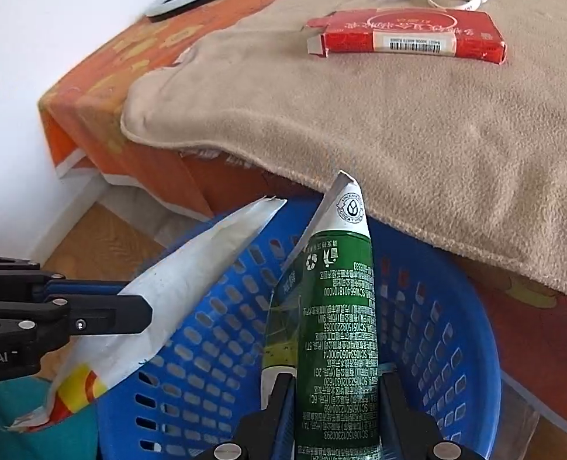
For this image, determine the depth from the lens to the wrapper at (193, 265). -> Maybe 7.0 in.
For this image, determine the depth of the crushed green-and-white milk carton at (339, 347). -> Maybe 4.1 in.
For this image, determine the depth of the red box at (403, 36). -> Maybe 8.6 in.
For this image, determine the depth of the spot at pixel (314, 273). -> Maybe 4.7 in.
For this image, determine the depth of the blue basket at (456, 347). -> Maybe 7.5 in.
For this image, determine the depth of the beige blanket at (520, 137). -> Maybe 6.5 in.
